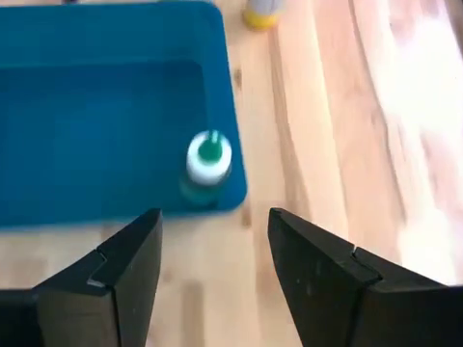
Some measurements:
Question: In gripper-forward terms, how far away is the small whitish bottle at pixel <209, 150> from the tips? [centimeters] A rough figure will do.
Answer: roughly 8 centimeters

